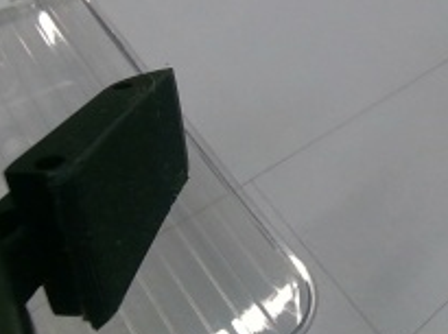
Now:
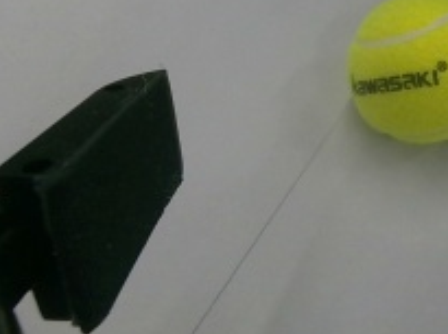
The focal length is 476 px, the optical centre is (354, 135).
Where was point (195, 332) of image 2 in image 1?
out of view
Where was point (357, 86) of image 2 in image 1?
out of view
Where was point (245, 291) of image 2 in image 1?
out of view
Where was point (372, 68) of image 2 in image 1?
out of view
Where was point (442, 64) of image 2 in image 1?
out of view
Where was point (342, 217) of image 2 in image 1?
out of view
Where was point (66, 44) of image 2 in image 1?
out of view
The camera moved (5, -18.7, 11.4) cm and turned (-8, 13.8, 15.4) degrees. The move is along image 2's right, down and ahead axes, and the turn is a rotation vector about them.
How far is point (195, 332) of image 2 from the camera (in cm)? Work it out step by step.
Match in image 1: out of view, so can't triangulate
Depth by eye ≈ 17.1 cm
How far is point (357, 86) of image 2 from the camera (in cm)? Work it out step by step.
Match in image 1: out of view, so can't triangulate
Depth by eye ≈ 20.1 cm
